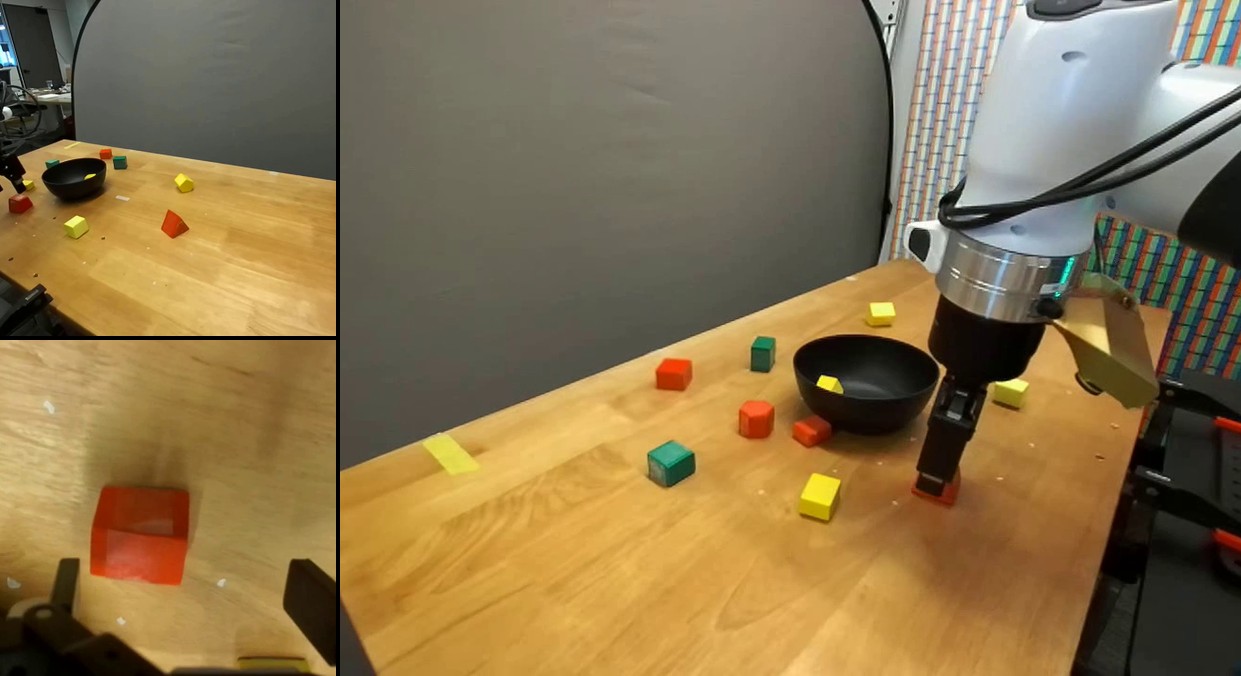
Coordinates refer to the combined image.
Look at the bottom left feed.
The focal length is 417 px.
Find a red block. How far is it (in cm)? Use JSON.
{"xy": [140, 537], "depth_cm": 16.8}
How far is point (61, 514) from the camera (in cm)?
20.6
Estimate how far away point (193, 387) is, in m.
0.171
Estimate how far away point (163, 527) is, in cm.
17.1
